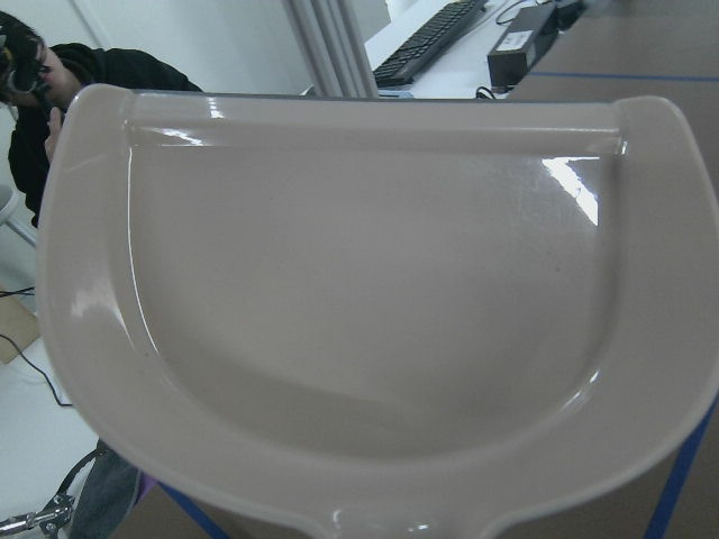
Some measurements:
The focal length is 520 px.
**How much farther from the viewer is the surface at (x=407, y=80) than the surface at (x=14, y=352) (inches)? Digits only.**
5.5

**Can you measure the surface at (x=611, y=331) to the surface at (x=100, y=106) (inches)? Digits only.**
8.6

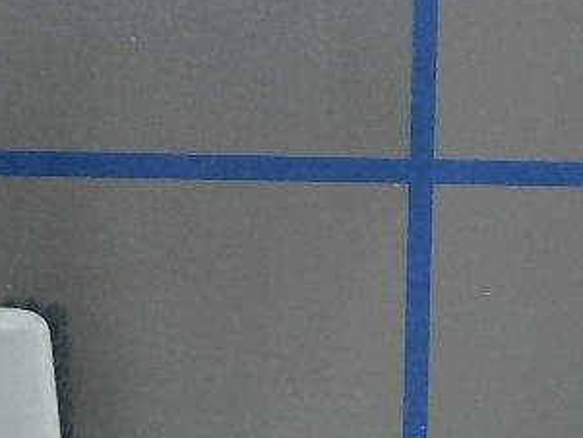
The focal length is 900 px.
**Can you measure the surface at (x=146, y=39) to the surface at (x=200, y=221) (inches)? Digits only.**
3.0

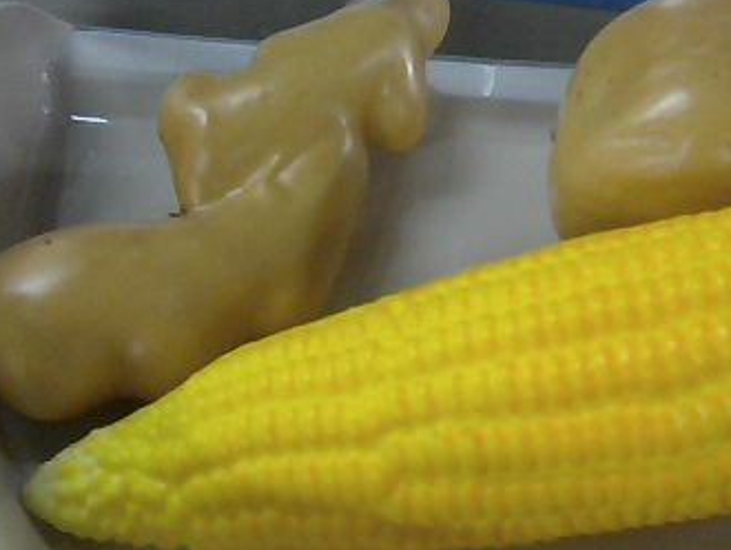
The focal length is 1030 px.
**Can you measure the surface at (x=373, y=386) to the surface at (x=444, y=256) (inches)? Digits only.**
2.9

